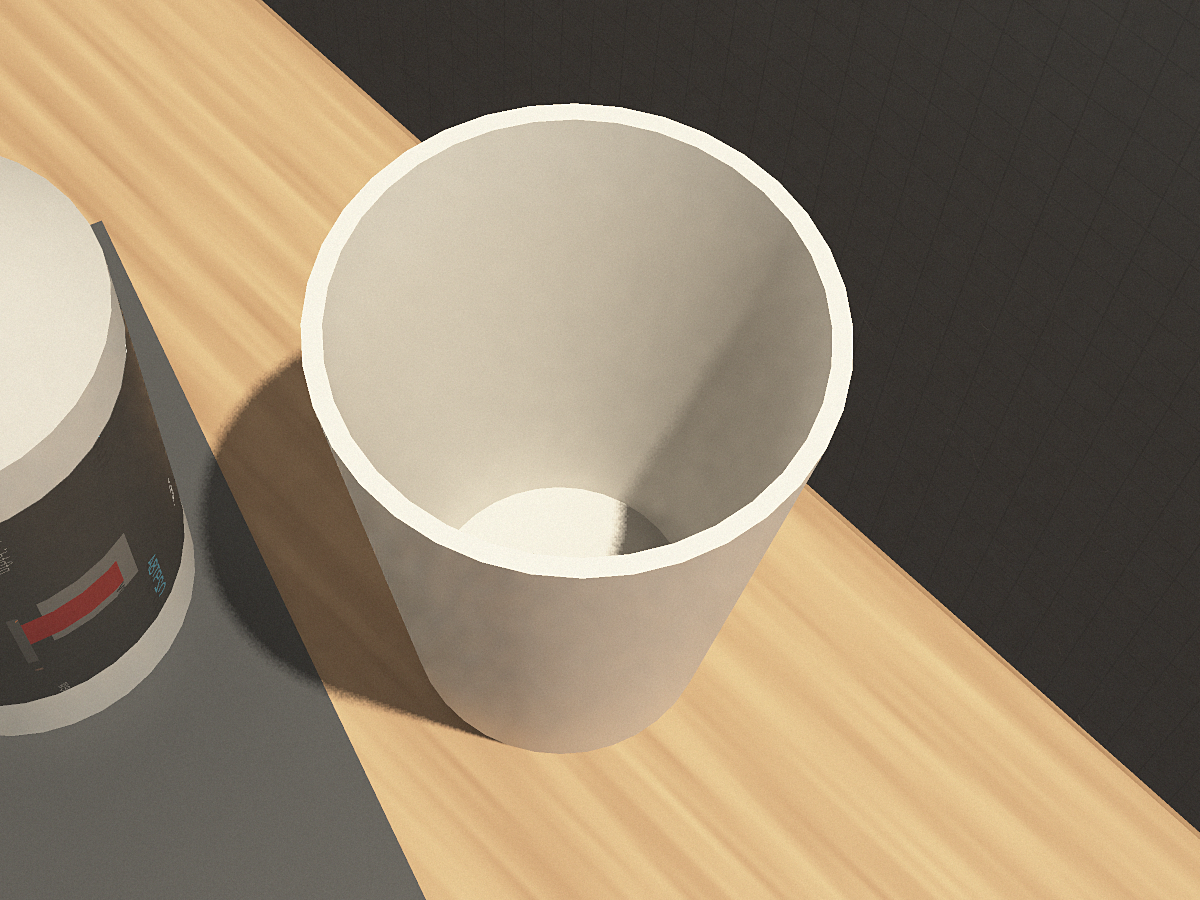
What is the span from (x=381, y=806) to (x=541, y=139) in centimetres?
12.6

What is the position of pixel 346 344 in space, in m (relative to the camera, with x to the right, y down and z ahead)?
(-0.038, -0.016, 0.302)

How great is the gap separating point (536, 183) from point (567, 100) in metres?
0.426

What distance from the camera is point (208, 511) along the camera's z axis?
1.265ft

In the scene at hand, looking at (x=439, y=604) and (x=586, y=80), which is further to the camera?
(x=586, y=80)

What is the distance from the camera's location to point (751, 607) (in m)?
0.382

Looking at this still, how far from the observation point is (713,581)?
290 mm

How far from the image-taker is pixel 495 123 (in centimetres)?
30.4

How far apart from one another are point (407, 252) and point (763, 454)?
0.066m

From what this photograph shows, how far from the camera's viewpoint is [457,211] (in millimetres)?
314

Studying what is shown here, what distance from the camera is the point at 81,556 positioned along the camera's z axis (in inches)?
12.58

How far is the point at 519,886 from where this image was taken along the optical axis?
1.165ft

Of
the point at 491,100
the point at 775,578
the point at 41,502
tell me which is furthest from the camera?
the point at 491,100

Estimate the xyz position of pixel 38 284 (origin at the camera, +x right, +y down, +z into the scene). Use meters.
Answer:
(-0.079, -0.023, 0.286)

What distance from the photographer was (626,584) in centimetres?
27.4

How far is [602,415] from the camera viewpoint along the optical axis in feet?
1.203

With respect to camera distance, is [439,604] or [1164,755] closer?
[439,604]

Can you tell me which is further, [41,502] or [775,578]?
[775,578]

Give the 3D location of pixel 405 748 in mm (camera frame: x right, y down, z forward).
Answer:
(-35, 54, 366)

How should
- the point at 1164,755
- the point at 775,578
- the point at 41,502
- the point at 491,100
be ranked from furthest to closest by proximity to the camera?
1. the point at 491,100
2. the point at 1164,755
3. the point at 775,578
4. the point at 41,502

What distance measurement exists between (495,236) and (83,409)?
7.1 centimetres

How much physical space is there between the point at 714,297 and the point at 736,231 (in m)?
0.017

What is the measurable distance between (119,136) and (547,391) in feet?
0.410
